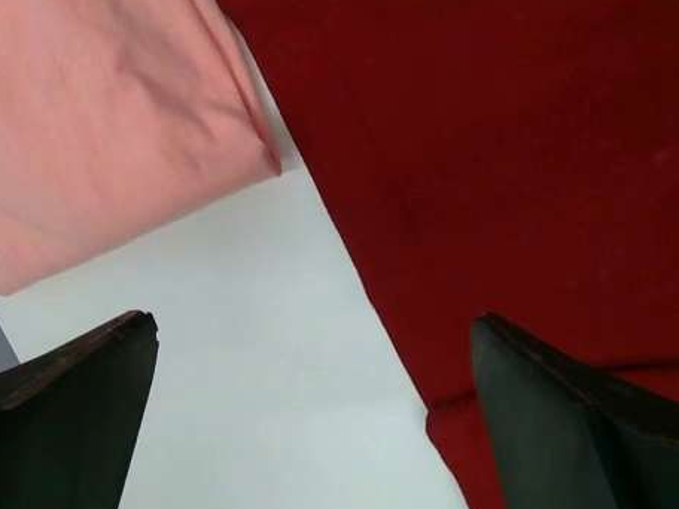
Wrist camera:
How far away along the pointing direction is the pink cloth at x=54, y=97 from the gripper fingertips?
123 mm
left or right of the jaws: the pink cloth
Left
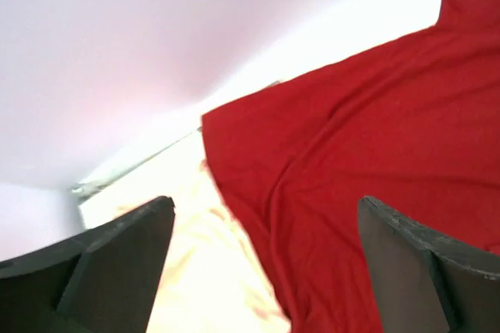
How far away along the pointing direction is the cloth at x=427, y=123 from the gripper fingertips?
248 mm
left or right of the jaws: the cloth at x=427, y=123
Right
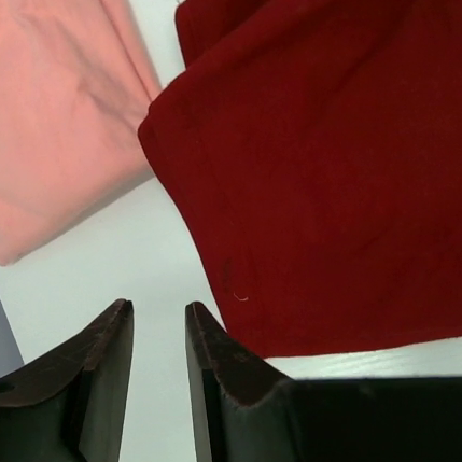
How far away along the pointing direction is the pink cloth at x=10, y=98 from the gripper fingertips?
193 mm
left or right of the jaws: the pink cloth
Left
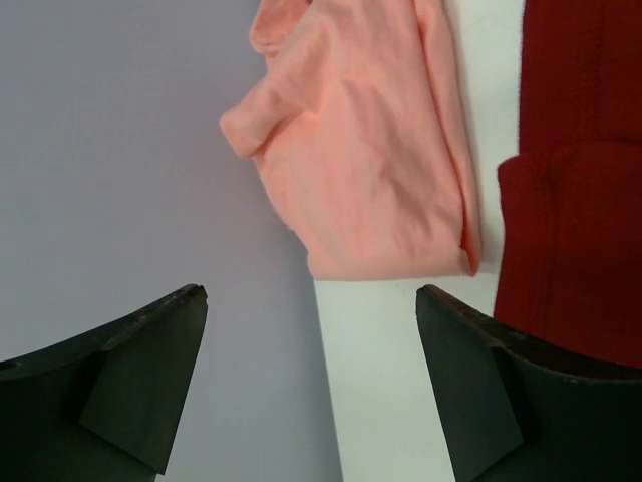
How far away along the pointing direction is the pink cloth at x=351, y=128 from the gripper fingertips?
128 mm
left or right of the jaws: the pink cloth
Right
